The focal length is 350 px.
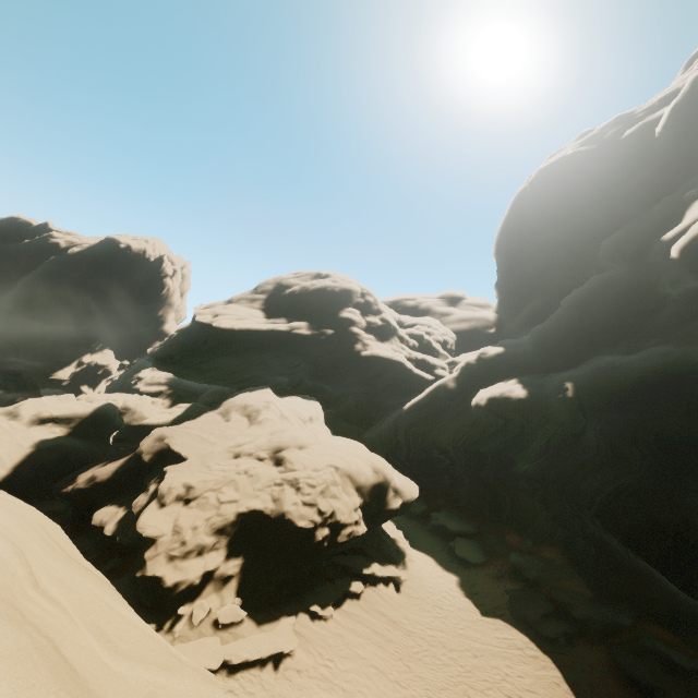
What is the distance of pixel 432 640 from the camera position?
16766 mm

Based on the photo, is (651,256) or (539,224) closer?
(651,256)

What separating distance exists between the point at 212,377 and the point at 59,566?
119 ft

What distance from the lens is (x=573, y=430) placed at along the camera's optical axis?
24688mm

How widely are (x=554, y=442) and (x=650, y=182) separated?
33.2 m

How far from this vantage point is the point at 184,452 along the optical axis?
20438 millimetres

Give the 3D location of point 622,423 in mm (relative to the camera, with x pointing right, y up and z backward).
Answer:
(15730, -4301, -20094)

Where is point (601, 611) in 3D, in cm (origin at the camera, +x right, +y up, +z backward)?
(1336, -1388, -1847)

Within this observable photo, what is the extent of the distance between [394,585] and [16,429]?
34202 mm

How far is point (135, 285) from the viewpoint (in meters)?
60.9

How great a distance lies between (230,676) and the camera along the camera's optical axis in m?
11.8

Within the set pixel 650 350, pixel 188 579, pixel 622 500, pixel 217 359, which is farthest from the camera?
pixel 217 359

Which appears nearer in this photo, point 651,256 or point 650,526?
point 650,526

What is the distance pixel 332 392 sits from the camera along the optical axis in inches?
1805

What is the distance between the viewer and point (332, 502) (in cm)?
1888

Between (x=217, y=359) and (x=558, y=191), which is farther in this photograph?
(x=558, y=191)

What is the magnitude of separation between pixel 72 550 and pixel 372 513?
17888mm

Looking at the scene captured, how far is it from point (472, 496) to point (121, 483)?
2804 centimetres

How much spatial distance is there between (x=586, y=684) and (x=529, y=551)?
9.21 metres

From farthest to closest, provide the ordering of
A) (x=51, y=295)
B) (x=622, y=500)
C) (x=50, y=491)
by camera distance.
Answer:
(x=51, y=295) > (x=50, y=491) > (x=622, y=500)

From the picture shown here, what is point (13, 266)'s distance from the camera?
57344 millimetres

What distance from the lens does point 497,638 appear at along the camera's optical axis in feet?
57.6

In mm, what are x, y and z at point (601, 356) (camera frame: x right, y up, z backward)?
(19081, -536, -26375)
